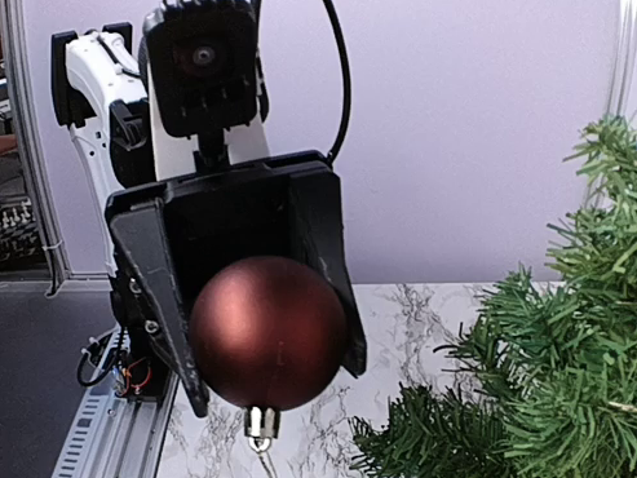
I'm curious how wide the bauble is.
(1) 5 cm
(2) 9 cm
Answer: 1
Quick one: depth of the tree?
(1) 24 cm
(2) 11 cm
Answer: 2
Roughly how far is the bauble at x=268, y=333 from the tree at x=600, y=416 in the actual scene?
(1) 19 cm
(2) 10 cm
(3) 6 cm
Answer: 2
